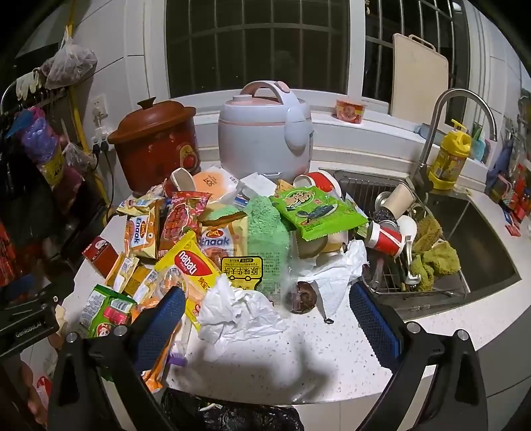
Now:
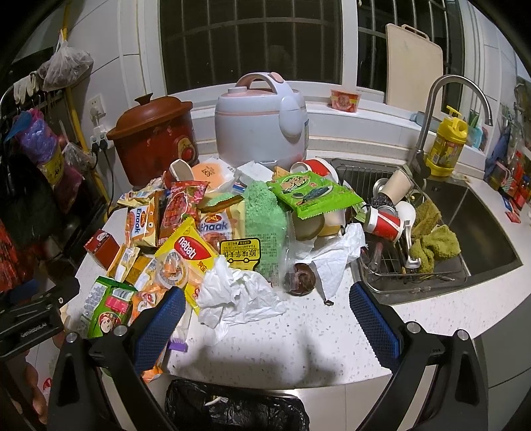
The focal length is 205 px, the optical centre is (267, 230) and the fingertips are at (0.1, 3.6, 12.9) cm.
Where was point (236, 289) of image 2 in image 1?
[238, 308]
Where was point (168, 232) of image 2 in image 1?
[168, 244]
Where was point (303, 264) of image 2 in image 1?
[305, 283]
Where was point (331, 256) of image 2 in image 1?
[333, 275]
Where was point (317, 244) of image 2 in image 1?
[319, 261]
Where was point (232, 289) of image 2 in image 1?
[233, 308]
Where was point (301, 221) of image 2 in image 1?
[305, 242]
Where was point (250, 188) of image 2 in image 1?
[253, 203]
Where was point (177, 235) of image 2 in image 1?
[178, 249]
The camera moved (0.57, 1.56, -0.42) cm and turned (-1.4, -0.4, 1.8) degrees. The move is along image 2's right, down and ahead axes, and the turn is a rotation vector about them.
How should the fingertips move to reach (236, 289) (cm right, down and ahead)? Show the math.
In image 1: (238, 308)
Lens distortion: too large to triangulate
Depth by eye ≈ 20.8 cm
Right of the camera ≈ -3.2 cm
Down from the camera ≈ 6.3 cm
From the fingertips = (right, down, depth) - fingertips = (-3.2, 6.3, 20.8) - (0.1, 3.6, 12.9) = (-3.3, 2.7, 7.9) cm
Between the fingers? no
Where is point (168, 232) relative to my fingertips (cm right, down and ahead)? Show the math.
In image 1: (168, 244)
Lens distortion: too large to triangulate
Depth by eye ≈ 27.8 cm
Right of the camera ≈ -14.7 cm
Down from the camera ≈ 0.3 cm
From the fingertips = (right, down, depth) - fingertips = (-14.7, 0.3, 27.8) - (0.1, 3.6, 12.9) = (-14.8, -3.3, 14.9) cm
Between the fingers? no
